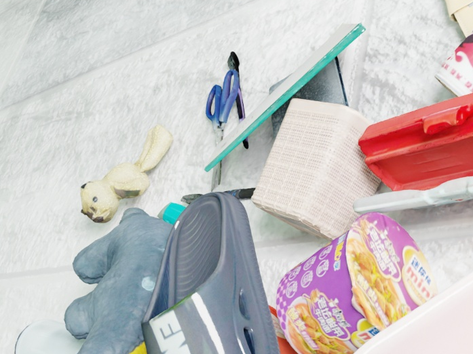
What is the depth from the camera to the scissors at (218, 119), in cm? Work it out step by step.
Opposite edges: (237, 70), (211, 186)
Actual size parallel to the image plane ≈ 15.1 cm
Size in the image = sqrt((237 - 211)^2 + (186 - 70)^2) = 119 px
Focal length ≈ 620 px
Depth = focal length * actual size / size in the image = 620 * 15.1 / 119 = 78.7 cm
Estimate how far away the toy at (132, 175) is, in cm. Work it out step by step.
Opposite edges: (81, 213), (173, 138)
Actual size parallel to the image plane ≈ 15.8 cm
Size in the image = sqrt((173 - 81)^2 + (213 - 138)^2) = 119 px
Depth = focal length * actual size / size in the image = 620 * 15.8 / 119 = 82.3 cm
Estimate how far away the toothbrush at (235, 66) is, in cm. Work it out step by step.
Opposite edges: (231, 51), (247, 148)
Actual size parallel to the image plane ≈ 12.8 cm
Size in the image = sqrt((247 - 231)^2 + (148 - 51)^2) = 98 px
Depth = focal length * actual size / size in the image = 620 * 12.8 / 98 = 81.0 cm
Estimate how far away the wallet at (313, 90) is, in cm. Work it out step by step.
Opposite edges: (270, 117), (344, 86)
Actual size parallel to the image plane ≈ 9.3 cm
Size in the image = sqrt((344 - 270)^2 + (117 - 86)^2) = 80 px
Depth = focal length * actual size / size in the image = 620 * 9.3 / 80 = 72.1 cm
